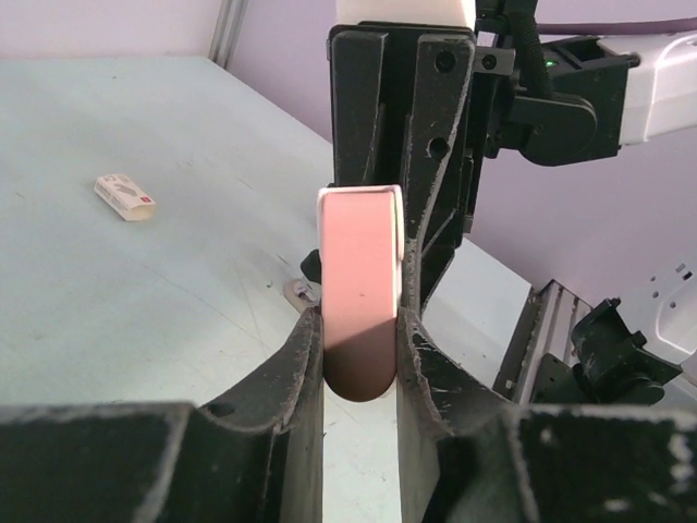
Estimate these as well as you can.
pixel 301,111 depth estimate: 873 mm.
pixel 248,335 depth from viewpoint: 425 mm.
pixel 526,56 z distance from camera: 247 mm.
pixel 252,122 depth value: 743 mm.
estimated depth of pixel 522,348: 603 mm.
pixel 548,321 minus pixel 273,365 depth: 566 mm.
